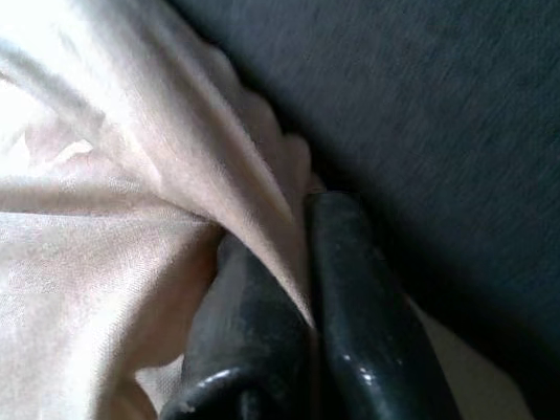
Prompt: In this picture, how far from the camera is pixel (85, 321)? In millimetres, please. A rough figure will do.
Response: 74 millimetres.

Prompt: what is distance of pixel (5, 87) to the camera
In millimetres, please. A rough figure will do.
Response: 105 millimetres.

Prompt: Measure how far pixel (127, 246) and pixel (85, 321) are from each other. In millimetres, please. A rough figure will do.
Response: 15 millimetres.

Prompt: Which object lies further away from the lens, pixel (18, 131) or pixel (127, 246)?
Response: Pixel (18, 131).

